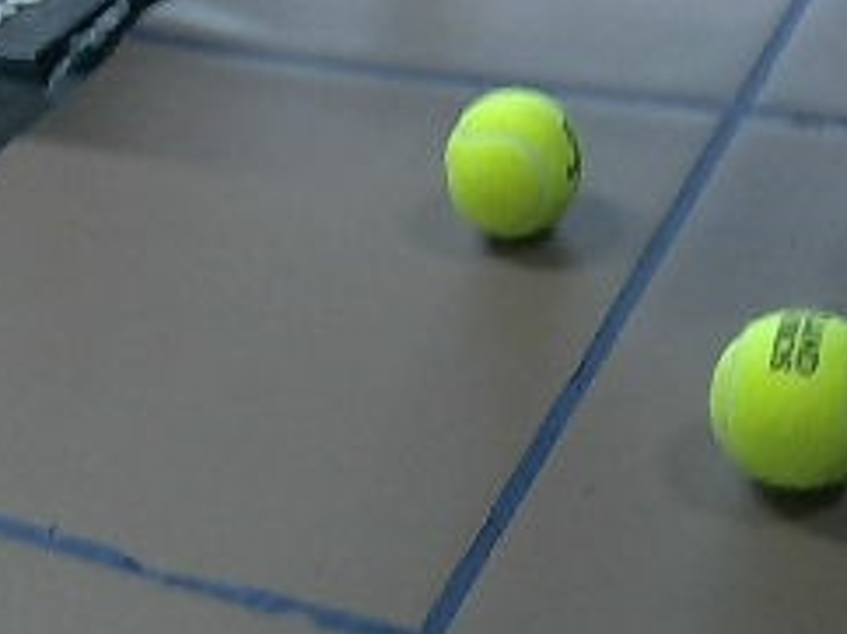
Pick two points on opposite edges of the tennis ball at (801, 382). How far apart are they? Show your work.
Real size: about 6.9 cm
Edges: (801, 309), (801, 488)
Size in the image = 488 - 309 = 179 px
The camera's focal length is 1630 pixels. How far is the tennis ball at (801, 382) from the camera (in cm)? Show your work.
Distance = focal length * real size / size in the image = 1630 * 6.9 / 179 = 62.8 cm
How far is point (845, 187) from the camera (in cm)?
81.3
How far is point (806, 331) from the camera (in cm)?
62.4
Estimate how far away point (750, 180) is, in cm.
83.0
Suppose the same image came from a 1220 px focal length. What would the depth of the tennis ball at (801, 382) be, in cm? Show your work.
Distance = focal length * real size / size in the image = 1220 * 6.9 / 179 = 47.0 cm
